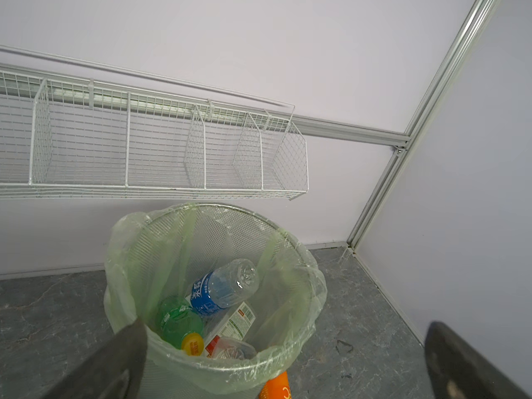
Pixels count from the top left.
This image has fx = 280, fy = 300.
L/R of the white-capped blue-labelled bottle at pixel (227, 286) w.r.t. gripper: left
